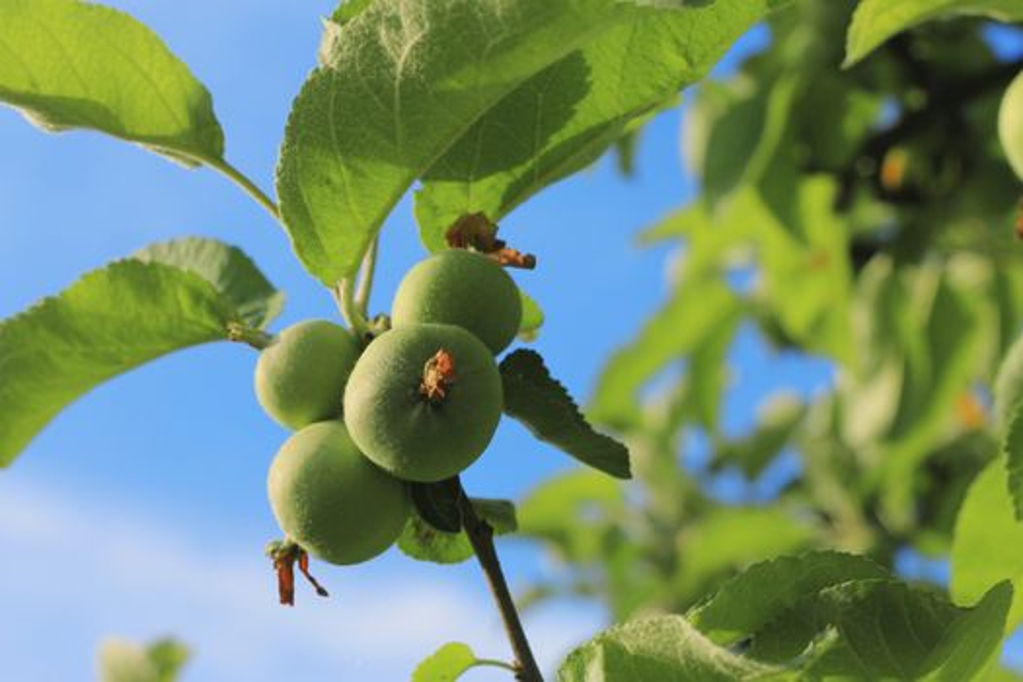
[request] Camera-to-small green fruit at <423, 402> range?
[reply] 0.33 meters
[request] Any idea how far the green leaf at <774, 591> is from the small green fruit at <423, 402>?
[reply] 0.07 meters
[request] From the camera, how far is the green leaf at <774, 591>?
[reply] 0.34 meters
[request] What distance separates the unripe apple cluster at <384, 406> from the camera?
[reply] 0.33 meters
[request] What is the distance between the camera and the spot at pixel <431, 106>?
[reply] 0.34 meters
